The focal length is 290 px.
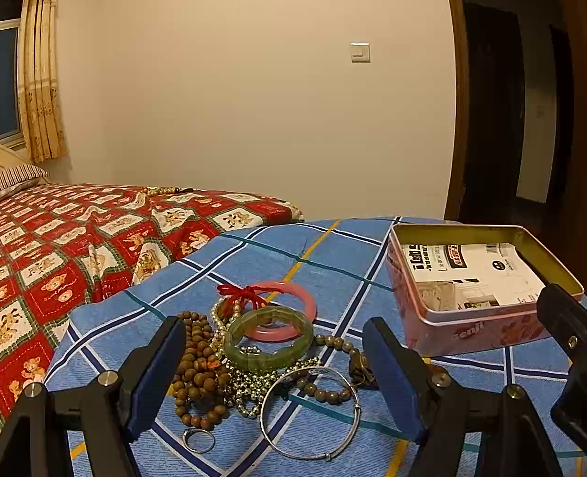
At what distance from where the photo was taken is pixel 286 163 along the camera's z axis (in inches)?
56.87

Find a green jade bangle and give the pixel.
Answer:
[270, 359]

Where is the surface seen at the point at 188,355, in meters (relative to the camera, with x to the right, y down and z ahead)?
(-0.068, 0.077, 0.167)

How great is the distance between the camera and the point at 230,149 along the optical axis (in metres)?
1.515

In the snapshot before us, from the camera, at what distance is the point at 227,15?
3.805 ft

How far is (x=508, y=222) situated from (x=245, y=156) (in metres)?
2.517

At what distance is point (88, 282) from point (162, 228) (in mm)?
160

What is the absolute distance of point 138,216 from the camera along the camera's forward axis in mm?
469

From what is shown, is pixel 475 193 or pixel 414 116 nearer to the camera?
pixel 414 116

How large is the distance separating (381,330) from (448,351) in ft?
0.475

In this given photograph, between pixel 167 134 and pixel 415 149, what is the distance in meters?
1.448

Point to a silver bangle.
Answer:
[312,412]

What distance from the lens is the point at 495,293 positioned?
0.251 meters

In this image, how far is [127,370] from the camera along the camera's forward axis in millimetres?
70

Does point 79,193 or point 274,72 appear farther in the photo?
point 274,72

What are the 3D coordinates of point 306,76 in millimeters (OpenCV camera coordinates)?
(73, -775, 1207)

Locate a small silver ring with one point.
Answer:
[198, 440]

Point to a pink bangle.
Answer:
[307,304]

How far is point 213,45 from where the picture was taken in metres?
1.260

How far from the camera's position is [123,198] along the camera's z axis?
0.646m

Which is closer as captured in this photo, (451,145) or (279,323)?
(279,323)
